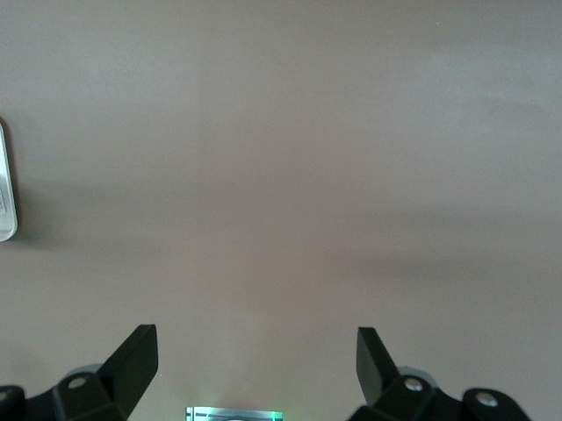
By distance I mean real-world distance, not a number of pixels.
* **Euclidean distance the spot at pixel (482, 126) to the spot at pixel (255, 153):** 371 millimetres
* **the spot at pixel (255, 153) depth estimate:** 559 millimetres
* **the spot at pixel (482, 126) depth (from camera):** 544 millimetres
